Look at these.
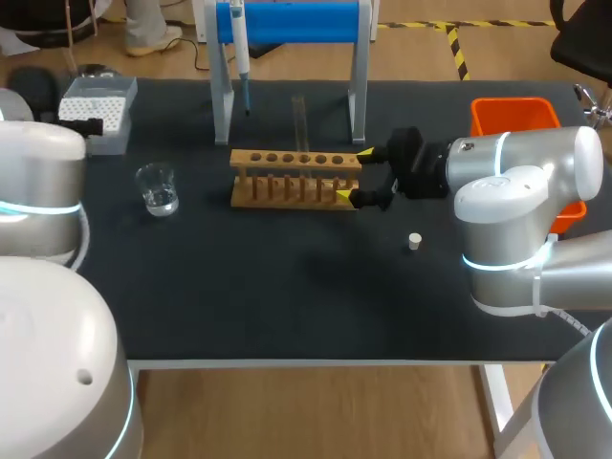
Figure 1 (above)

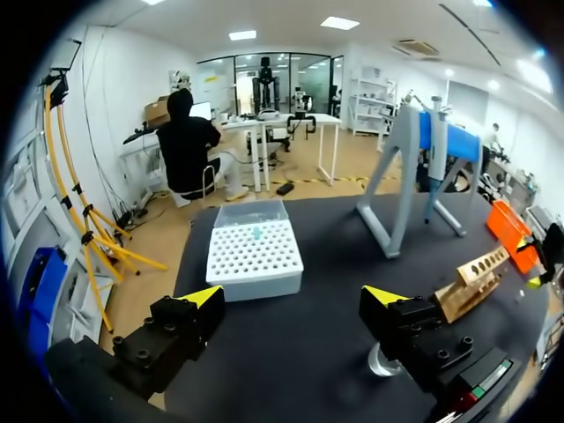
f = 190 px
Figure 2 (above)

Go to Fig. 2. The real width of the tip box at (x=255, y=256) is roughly 5.2 in.
